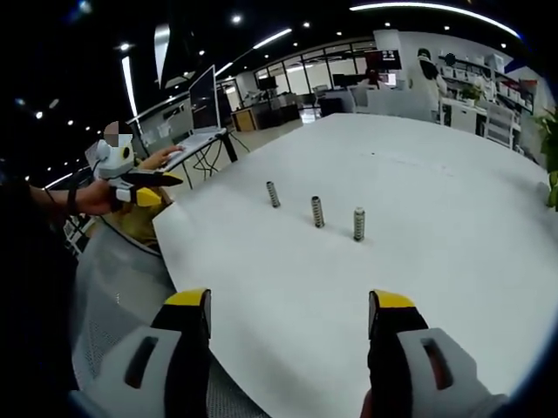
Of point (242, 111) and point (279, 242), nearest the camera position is point (279, 242).
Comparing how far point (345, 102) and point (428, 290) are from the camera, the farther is point (345, 102).
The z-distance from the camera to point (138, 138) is 4.05 meters.
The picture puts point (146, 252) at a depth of 0.34 meters.
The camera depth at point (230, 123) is 5.32 meters.
